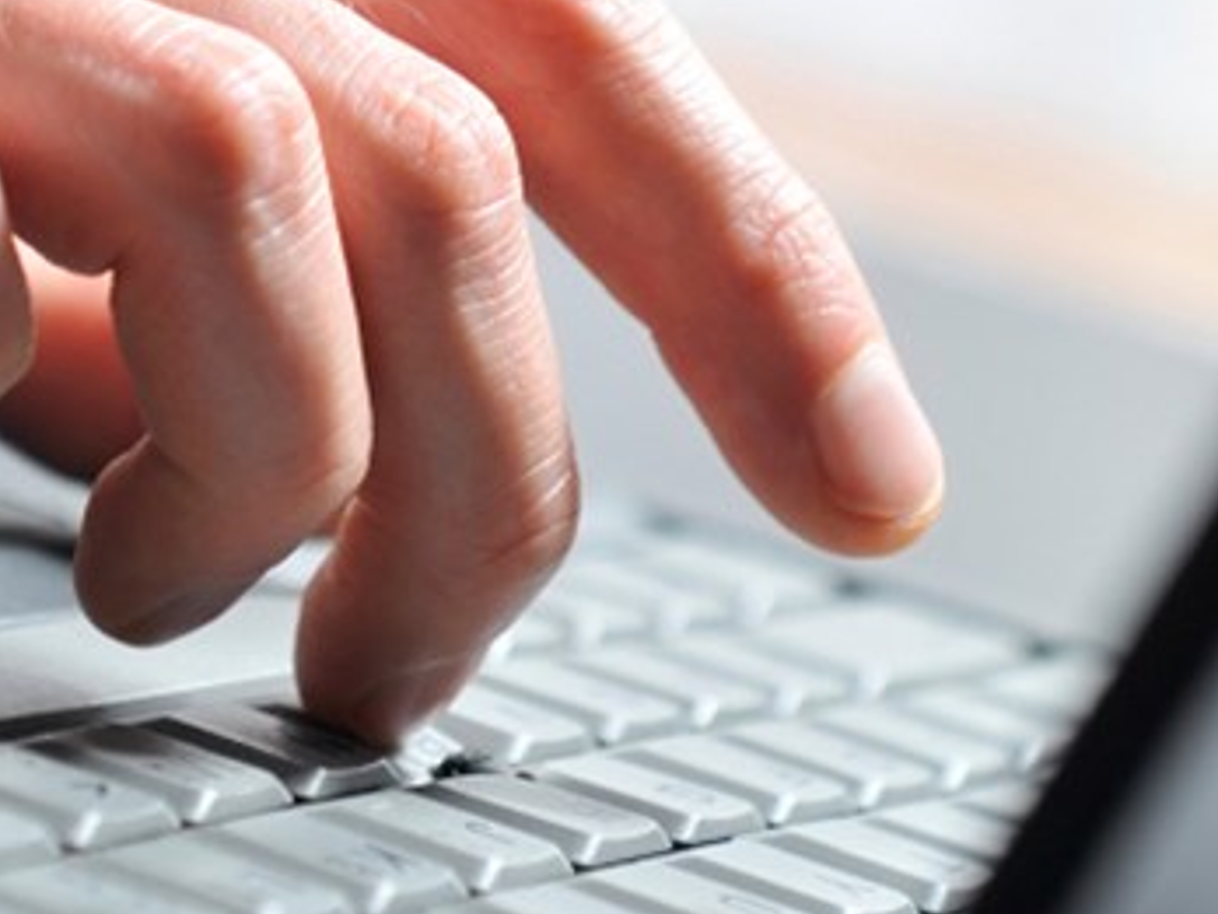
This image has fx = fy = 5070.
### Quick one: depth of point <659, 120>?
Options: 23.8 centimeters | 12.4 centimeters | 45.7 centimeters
45.7 centimeters

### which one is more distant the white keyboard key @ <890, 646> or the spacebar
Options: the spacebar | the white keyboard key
the white keyboard key

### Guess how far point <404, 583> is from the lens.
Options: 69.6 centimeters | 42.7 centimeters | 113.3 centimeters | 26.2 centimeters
42.7 centimeters

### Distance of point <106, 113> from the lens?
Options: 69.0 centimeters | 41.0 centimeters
41.0 centimeters

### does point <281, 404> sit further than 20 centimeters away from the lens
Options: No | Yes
Yes

